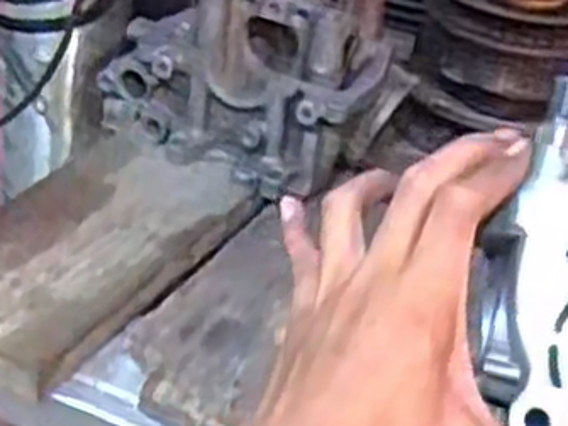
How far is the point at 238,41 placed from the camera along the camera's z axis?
2.213ft

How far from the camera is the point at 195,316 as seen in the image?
22.19 inches

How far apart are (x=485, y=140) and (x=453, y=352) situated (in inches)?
3.34

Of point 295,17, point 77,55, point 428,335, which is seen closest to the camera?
point 428,335

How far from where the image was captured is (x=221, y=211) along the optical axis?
2.103ft

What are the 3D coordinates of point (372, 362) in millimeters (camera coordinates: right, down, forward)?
(32, 54, 420)

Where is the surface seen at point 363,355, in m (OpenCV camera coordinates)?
(0.029, 0.052, 0.421)

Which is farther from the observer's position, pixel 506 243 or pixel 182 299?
pixel 182 299

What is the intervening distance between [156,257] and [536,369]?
9.33 inches

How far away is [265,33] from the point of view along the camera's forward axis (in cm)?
69.3

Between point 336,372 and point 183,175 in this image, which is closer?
point 336,372

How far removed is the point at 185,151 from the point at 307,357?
0.858 feet

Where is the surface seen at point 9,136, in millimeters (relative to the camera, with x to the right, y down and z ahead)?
(-218, -61, 910)

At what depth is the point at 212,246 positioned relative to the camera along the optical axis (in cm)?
61.5

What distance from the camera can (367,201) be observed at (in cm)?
46.3

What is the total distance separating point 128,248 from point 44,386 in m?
0.098

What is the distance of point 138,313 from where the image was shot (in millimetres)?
565

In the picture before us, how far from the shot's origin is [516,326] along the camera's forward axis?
16.97 inches

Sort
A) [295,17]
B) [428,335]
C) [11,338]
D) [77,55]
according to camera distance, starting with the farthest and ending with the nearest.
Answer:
[77,55] → [295,17] → [11,338] → [428,335]

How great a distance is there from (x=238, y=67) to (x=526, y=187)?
11.18 inches

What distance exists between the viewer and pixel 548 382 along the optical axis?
424 millimetres

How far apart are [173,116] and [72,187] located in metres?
0.079

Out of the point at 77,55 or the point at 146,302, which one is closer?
the point at 146,302
